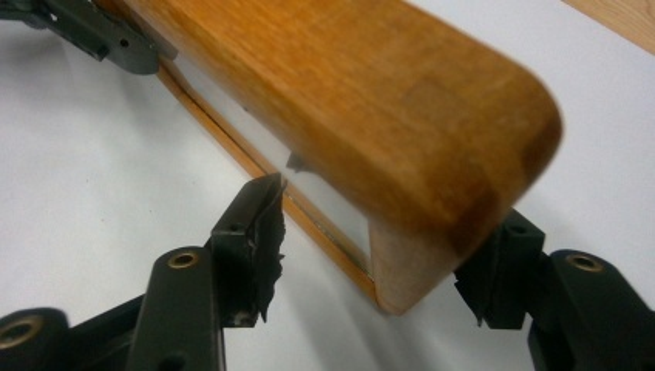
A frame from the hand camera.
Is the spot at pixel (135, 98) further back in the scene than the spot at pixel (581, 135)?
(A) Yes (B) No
(A) Yes

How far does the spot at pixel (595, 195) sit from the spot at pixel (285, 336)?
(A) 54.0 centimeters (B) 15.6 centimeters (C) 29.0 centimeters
(B) 15.6 centimeters

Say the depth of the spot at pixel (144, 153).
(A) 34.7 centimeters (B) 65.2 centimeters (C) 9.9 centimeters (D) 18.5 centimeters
(D) 18.5 centimeters

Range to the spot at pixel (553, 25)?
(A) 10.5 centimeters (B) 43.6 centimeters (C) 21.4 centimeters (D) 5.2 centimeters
(C) 21.4 centimeters

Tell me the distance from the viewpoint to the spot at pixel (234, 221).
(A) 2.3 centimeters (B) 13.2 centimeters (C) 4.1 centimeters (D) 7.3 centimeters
(D) 7.3 centimeters

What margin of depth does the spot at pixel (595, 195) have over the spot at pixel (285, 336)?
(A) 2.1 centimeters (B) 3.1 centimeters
(A) 2.1 centimeters

